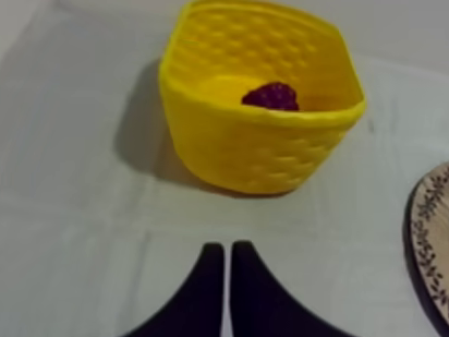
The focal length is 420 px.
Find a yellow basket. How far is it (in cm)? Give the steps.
Position in the image: (259, 148)
Opposite edges: (158, 70), (353, 126)
Apparent size = sqrt((353 - 158)^2 + (126 - 70)^2) = 203 px
Physical size ≈ 17.8 cm
Depth = focal length * physical size / apparent size = 420 * 17.8 / 203 = 36.8 cm
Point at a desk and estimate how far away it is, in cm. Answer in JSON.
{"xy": [14, 214], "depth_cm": 37.0}
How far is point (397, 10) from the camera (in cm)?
60.9
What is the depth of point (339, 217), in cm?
41.9
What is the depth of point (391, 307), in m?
0.349
